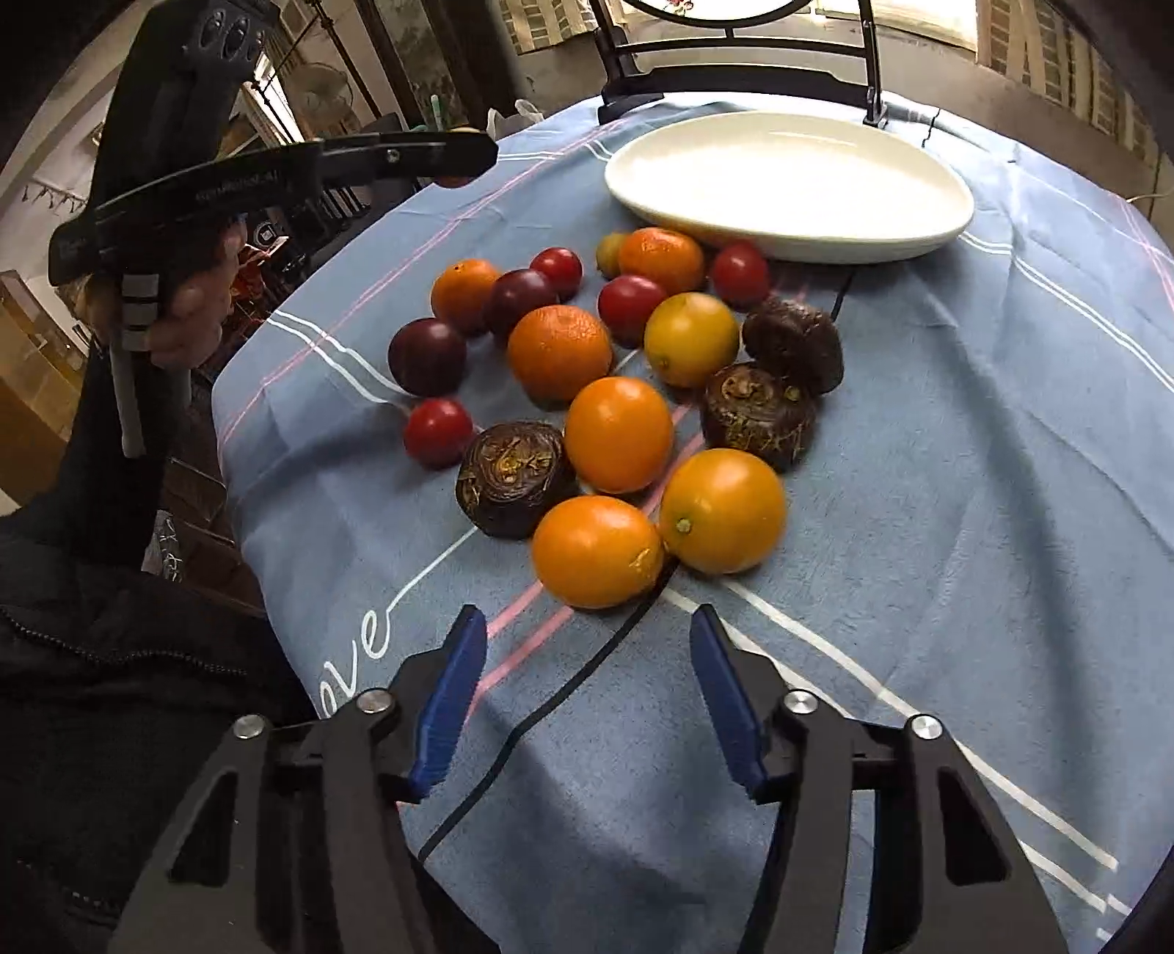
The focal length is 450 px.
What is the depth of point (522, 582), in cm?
15.3
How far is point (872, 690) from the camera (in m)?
0.10
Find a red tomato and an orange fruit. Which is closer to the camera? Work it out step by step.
Red tomato: pixel (438, 432), depth: about 18.0 cm
Orange fruit: pixel (596, 551), depth: about 12.1 cm
Comparison: 12.1 < 18.0
Answer: orange fruit
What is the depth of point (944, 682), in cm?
9.8
